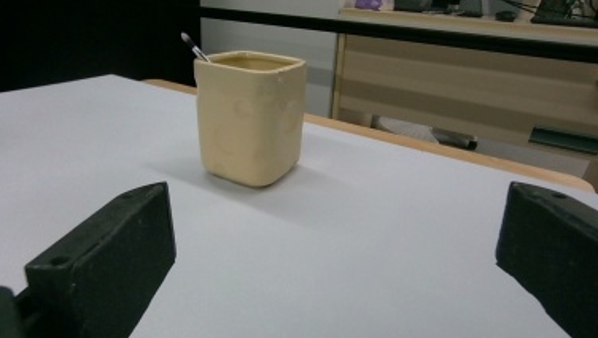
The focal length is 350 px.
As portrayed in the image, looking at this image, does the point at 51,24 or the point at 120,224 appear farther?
the point at 51,24

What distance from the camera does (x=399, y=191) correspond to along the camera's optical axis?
335 mm

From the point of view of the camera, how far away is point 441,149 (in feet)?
1.612

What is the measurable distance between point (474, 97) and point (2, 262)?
4.715 feet

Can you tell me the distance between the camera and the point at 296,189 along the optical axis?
1.072 feet

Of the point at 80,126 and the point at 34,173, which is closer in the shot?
the point at 34,173

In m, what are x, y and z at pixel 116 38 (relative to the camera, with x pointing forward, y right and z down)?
(1.463, -0.765, -0.549)

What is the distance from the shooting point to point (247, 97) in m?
0.278

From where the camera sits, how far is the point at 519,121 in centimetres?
126.9

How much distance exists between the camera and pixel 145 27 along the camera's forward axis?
1542 mm

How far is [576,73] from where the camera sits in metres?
1.113

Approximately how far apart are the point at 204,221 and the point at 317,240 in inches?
3.57

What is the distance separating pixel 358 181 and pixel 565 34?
113.1 cm

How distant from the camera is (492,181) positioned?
0.363 m

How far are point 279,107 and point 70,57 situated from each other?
4.662 feet

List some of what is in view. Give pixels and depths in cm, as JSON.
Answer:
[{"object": "cup", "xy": [250, 118], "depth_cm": 28.5}]

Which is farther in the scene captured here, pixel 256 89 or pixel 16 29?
pixel 16 29

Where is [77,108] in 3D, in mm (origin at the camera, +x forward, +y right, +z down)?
(500, -319, -87)
